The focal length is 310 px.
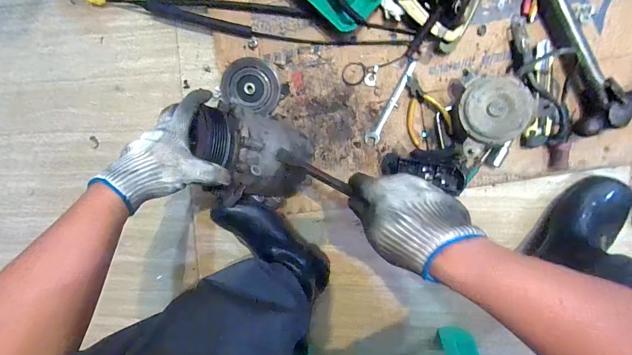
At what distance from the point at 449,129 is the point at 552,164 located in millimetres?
174

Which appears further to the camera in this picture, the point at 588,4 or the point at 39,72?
the point at 39,72

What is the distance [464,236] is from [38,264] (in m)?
0.36

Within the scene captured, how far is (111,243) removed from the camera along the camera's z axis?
32.0 centimetres

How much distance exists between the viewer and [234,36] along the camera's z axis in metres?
0.56

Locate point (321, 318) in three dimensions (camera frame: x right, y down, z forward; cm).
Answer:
(1.2, 27.7, 61.9)

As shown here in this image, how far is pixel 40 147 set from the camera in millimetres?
644

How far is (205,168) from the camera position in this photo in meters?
0.38

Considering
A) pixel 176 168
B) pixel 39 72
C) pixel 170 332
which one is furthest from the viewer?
pixel 39 72

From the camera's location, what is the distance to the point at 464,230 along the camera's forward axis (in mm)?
268

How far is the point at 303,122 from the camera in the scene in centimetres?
56.6

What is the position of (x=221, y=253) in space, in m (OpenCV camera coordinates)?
(-0.194, 0.156, 0.643)

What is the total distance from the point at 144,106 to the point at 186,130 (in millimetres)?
287

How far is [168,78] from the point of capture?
597 mm

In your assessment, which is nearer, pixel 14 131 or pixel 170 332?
pixel 170 332

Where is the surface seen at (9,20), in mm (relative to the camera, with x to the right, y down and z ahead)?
(-614, -314, 630)

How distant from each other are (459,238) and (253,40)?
0.47 m

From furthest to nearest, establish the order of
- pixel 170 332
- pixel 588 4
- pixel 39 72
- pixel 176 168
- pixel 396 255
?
pixel 39 72
pixel 588 4
pixel 176 168
pixel 396 255
pixel 170 332

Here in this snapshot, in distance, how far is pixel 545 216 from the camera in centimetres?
53.3

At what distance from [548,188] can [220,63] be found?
2.017 feet

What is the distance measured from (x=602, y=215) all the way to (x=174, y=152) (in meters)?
0.62

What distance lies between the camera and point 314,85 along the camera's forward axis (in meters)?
0.56
